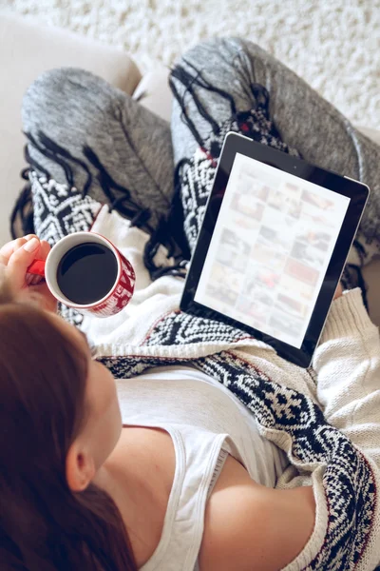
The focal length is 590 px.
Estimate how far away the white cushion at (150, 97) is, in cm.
102.1
